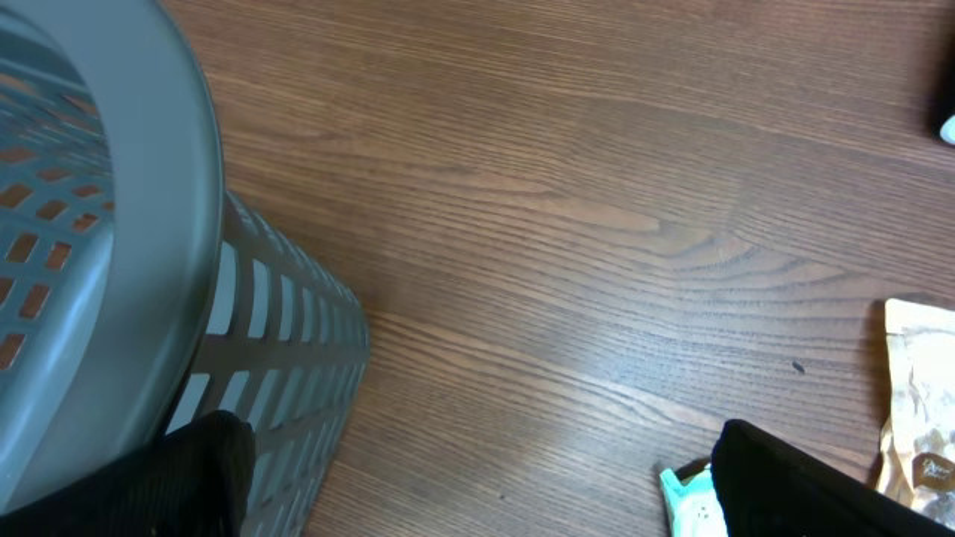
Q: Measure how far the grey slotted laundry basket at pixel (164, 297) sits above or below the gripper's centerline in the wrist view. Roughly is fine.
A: Up: 33 mm.
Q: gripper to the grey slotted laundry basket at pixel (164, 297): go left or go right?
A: Left.
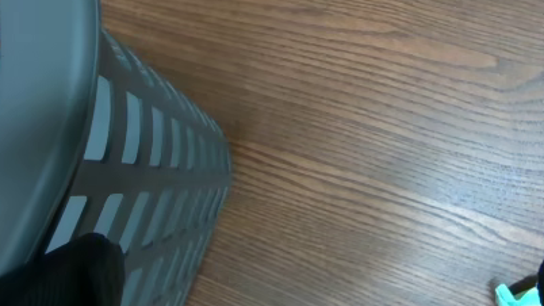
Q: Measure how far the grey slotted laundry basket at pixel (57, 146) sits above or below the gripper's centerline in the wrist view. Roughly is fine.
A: Up: 29 mm.
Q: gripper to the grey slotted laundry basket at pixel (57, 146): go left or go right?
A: Left.
